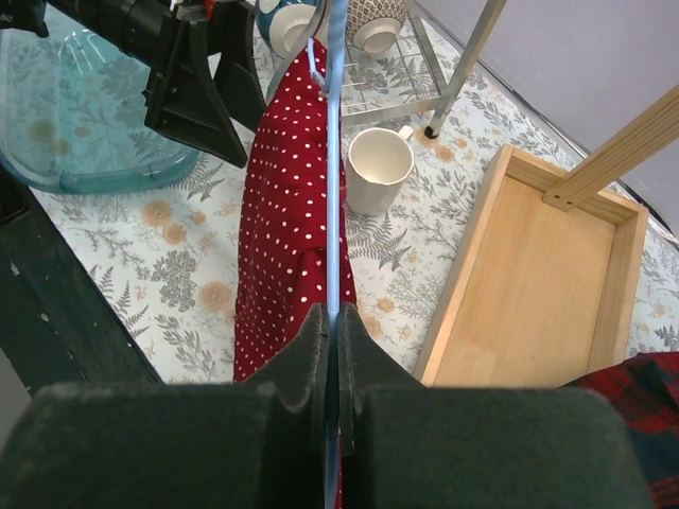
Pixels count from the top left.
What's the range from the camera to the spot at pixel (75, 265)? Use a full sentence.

The camera sees the spot at pixel (75, 265) at a depth of 21.1 in.

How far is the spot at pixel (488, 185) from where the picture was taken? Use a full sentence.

From where the picture was taken, the spot at pixel (488, 185) is about 23.8 in away.

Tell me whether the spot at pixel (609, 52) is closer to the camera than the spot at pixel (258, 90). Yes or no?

no

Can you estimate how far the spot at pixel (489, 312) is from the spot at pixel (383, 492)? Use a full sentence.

The straight-line distance between the spot at pixel (383, 492) and the spot at pixel (489, 312) is 23.0 in.

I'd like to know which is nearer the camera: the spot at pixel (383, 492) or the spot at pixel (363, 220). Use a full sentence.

Measured from the camera, the closer of the spot at pixel (383, 492) and the spot at pixel (363, 220) is the spot at pixel (383, 492).

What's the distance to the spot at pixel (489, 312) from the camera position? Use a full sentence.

From the viewpoint of this photo, the spot at pixel (489, 312) is 22.7 in away.

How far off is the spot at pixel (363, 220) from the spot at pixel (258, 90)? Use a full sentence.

Going straight from the spot at pixel (258, 90) to the spot at pixel (363, 220) covers 10.0 in.

